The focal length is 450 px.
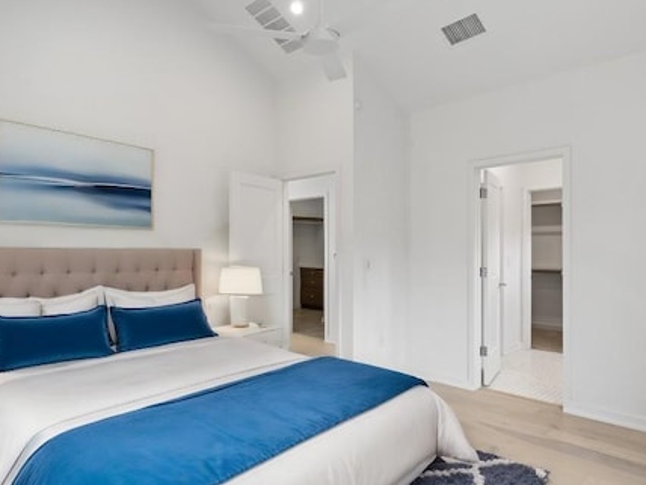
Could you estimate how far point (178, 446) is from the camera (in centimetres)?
158

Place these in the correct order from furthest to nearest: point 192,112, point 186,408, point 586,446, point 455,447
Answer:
1. point 192,112
2. point 586,446
3. point 455,447
4. point 186,408

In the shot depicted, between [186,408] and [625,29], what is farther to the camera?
[625,29]

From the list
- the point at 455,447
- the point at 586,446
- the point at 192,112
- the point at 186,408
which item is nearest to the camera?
the point at 186,408

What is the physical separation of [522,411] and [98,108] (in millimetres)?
4244

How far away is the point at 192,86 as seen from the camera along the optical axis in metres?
4.17

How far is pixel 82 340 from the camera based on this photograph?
8.97 ft

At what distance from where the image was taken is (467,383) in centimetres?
435

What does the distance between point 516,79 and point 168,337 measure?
3.58m

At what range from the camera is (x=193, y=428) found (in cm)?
173

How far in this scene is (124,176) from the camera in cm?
362

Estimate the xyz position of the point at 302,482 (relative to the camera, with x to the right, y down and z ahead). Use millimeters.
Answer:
(-80, 889, 1634)

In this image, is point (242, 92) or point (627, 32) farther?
point (242, 92)

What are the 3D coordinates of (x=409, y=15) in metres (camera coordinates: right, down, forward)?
(0.68, -1.80, 3.66)

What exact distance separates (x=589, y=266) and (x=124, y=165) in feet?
12.6

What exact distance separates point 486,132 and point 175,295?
10.3 ft

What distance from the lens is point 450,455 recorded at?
264 centimetres

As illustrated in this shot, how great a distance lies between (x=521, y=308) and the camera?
19.0 ft

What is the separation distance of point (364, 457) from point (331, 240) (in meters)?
4.27

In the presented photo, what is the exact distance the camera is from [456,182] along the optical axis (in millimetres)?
4448

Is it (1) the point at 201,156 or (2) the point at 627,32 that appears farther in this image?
(1) the point at 201,156

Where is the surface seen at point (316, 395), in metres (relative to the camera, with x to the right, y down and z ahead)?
(-0.04, 0.76, 2.20)

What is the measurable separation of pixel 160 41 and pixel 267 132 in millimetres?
1380
